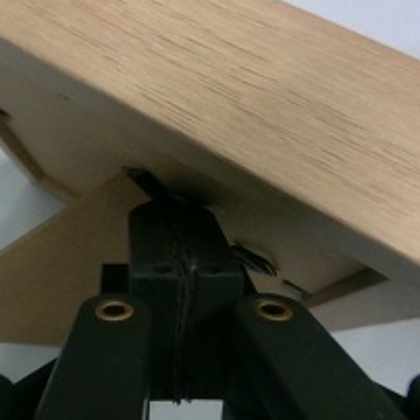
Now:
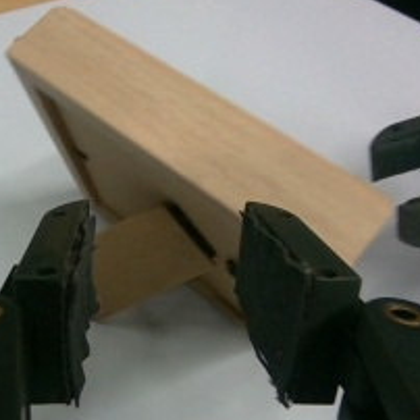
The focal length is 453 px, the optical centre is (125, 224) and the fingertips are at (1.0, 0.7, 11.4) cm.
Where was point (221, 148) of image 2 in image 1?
[223, 60]
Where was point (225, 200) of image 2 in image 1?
[239, 152]
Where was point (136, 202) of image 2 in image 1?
[90, 170]
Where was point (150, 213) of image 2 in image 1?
[111, 182]
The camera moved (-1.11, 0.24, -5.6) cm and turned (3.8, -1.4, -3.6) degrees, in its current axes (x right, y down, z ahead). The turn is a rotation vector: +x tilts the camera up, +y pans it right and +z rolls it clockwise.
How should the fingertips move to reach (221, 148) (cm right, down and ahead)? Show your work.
In image 1: (223, 60)
Lens distortion: small
Without the rotation = (223, 60) rotated by (-3.8, 1.4, 3.6) degrees = (242, 99)
Parallax in y = 99 - 148 = -49 px
Pixels from centre = 99 - 224 = -125 px
Depth = (focal length * move down - pixels from centre * move ahead) / parallax = (453 * 0.24 - (-125) * (-5.6)) / (-49) = (108.72 - 700) / (-49) = -591.28 / (-49) = 12.1 cm
Right of the camera = (x - centre x) * depth / focal length = (221 - 125) * 12.1 / 453 = 2.6 cm
Down from the camera = (y - centre y) * depth / focal length = (148 - 224) * 12.1 / 453 = -2.0 cm
Offset = (right, down, depth) - fingertips = (2.6, -2.0, 12.1) - (1.0, 0.7, 11.4) = (1.6, -2.7, 0.7) cm
Would closing now pinch that exact spot? no
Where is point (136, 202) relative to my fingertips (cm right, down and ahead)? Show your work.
In image 1: (90, 170)
Lens distortion: small
Without the rotation = (90, 170) rotated by (-3.8, 1.4, 3.6) degrees = (104, 199)
Parallax in x = 104 - 136 = -32 px
Pixels from centre = 104 - 125 = -21 px
Depth = (focal length * move right - pixels from centre * move ahead) / parallax = (453 * (-1.11) - (-21) * (-5.6)) / (-32) = (-502.83 - 117.6) / (-32) = -620.43 / (-32) = 19.4 cm
Right of the camera = (x - centre x) * depth / focal length = (136 - 125) * 19.4 / 453 = 0.5 cm
Down from the camera = (y - centre y) * depth / focal length = (202 - 224) * 19.4 / 453 = -0.9 cm
Offset = (right, down, depth) - fingertips = (0.5, -0.9, 19.4) - (1.0, 0.7, 11.4) = (-0.5, -1.6, 8.0) cm
Would closing now pinch that exact spot? no
